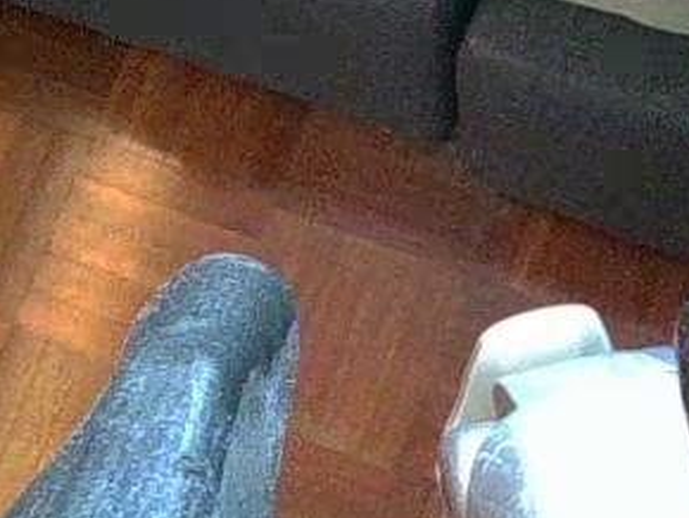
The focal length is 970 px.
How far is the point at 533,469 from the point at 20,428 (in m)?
0.513

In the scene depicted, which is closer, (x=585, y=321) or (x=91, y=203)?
(x=585, y=321)

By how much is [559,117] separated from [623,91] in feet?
0.140

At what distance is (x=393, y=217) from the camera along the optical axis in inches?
24.09

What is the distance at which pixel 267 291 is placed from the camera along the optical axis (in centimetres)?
9.5

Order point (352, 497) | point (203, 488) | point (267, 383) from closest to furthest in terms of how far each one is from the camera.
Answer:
point (203, 488), point (267, 383), point (352, 497)

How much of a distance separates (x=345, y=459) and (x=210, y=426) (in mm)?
538

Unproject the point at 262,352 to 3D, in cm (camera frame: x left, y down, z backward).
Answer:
(0.7, 0.8, -8.4)

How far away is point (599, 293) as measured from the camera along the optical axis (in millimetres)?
585

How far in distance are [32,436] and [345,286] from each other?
22.1 centimetres

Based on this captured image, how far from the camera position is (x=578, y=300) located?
58.6cm

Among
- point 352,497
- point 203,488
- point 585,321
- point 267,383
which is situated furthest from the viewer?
point 352,497

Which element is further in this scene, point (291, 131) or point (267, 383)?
point (291, 131)

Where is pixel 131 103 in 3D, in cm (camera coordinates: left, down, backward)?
(14.1, -10.3, -65.3)

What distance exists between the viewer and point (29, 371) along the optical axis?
2.087ft

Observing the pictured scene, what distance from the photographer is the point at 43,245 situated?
0.648m

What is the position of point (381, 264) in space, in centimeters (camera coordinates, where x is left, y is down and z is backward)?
(-2.3, 0.3, -60.8)

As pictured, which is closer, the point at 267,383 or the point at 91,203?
the point at 267,383

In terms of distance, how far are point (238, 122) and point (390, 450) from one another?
23.2cm

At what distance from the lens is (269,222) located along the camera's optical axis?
62.4 cm

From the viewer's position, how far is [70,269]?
2.109 ft

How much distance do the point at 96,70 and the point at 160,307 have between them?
60.7 cm

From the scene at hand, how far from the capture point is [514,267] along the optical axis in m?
0.595
